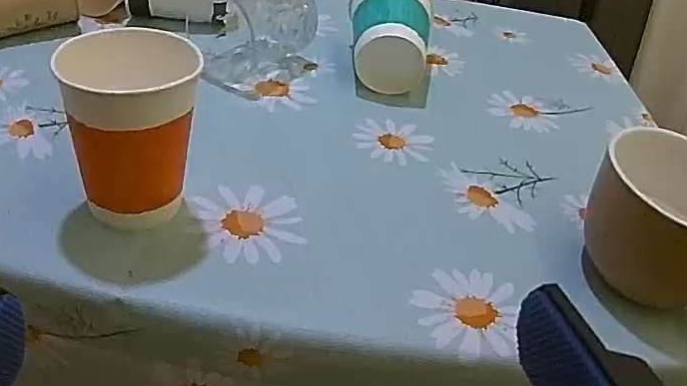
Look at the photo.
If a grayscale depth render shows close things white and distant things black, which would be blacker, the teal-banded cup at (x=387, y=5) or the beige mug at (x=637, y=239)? The teal-banded cup.
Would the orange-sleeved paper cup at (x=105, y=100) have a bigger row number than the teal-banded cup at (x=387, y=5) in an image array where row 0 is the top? Yes.
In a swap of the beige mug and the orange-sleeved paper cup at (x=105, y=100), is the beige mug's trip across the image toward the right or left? Left.
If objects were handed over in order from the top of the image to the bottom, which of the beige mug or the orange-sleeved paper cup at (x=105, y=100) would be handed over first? The orange-sleeved paper cup.
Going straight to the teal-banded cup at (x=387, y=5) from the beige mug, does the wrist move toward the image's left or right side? Left.
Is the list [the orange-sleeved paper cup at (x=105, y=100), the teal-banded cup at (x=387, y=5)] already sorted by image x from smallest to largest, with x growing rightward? Yes.
